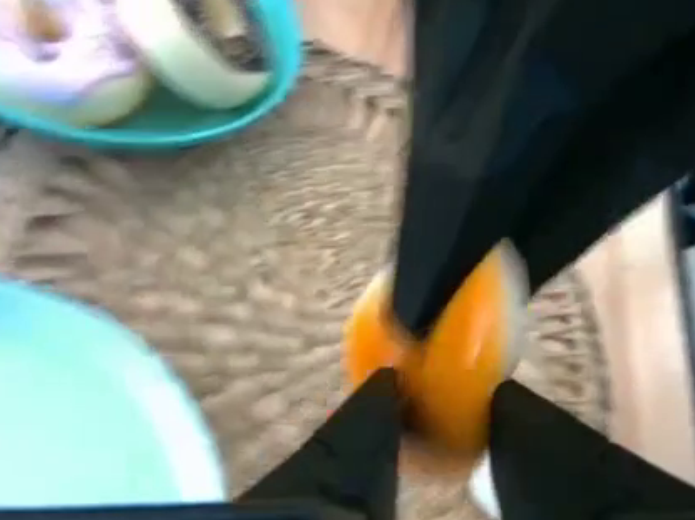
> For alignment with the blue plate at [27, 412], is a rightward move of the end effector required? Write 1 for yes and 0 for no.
0
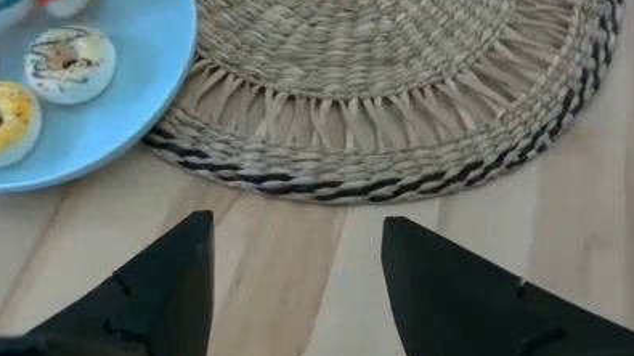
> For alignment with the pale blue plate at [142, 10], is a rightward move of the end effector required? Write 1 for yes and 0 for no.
0
